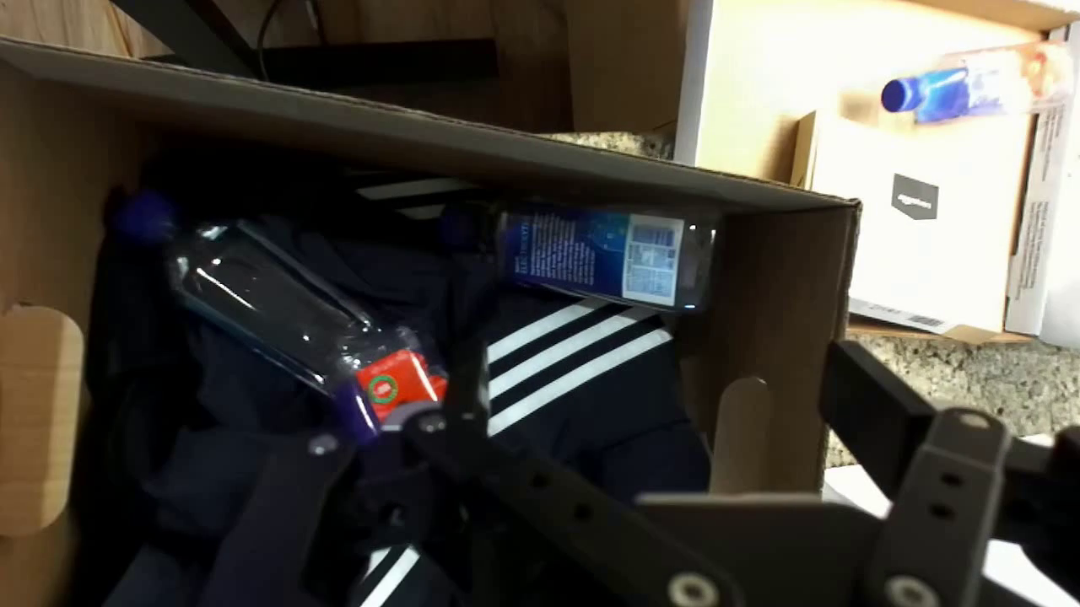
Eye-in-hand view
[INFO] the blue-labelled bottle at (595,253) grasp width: 2 inches
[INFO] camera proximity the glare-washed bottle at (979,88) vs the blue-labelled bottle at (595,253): the blue-labelled bottle
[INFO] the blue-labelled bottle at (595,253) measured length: 7 inches
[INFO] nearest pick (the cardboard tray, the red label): the red label
